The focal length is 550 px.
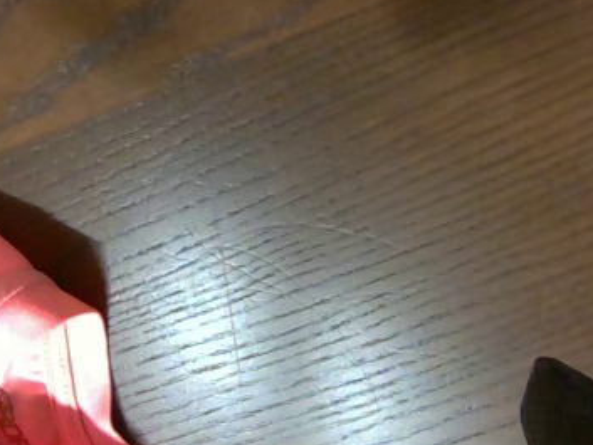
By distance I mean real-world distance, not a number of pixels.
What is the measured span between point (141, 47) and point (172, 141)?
0.03 m

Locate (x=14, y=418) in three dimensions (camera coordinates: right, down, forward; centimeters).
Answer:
(-9.5, 6.6, 17.8)

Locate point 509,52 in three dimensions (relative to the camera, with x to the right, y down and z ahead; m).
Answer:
(0.055, -0.044, 0.144)

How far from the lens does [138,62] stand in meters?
0.14

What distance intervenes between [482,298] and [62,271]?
0.13m

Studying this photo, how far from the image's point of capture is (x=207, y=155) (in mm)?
152

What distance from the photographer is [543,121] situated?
0.15m

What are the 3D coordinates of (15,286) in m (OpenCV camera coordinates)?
(-0.076, 0.017, 0.143)

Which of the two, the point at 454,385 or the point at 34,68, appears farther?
the point at 454,385

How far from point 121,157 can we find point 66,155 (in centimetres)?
1.6

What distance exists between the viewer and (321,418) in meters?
0.19

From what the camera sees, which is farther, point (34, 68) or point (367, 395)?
point (367, 395)

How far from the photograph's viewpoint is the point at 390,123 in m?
0.15

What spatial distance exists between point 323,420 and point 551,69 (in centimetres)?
12.8

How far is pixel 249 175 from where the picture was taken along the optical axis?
0.15 m

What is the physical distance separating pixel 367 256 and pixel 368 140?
3.5 cm

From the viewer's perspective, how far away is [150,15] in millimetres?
137

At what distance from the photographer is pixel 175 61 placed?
14.2 cm

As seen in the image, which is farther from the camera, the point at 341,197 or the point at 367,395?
the point at 367,395

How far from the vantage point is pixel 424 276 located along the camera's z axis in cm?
16.8

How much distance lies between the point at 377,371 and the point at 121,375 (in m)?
0.08
